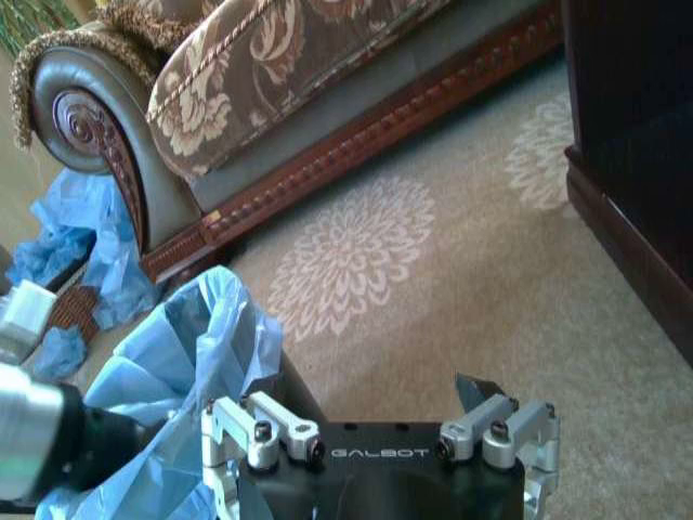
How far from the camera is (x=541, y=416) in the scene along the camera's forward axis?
152mm

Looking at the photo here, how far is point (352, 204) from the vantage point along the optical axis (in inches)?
39.77

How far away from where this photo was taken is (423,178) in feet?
2.945

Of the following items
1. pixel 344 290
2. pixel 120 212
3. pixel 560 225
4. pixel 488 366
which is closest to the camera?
pixel 488 366

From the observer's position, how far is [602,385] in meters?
0.413

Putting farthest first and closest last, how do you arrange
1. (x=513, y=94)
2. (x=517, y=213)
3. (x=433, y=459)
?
1. (x=513, y=94)
2. (x=517, y=213)
3. (x=433, y=459)

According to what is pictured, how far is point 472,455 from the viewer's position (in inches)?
5.05

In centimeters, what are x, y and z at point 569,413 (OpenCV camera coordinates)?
(25.8, 13.0, 41.3)

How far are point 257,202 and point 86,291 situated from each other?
89.5 centimetres

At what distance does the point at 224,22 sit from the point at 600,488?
895mm

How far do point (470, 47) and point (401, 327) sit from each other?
0.544 metres

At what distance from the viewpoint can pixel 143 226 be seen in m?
1.059

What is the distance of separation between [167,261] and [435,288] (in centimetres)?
85.8

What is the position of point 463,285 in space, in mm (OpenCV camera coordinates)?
(198, 25, 613)

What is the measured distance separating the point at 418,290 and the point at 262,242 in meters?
0.652

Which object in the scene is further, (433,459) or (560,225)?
(560,225)

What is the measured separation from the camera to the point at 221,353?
0.298 meters

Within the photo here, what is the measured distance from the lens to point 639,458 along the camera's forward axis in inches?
14.03

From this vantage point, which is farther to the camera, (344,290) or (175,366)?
(344,290)

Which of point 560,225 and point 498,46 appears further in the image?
point 498,46

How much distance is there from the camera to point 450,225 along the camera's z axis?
0.729 meters

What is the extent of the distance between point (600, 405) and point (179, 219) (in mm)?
1046

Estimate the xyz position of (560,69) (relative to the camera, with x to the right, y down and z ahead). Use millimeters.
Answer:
(533, -373, 887)
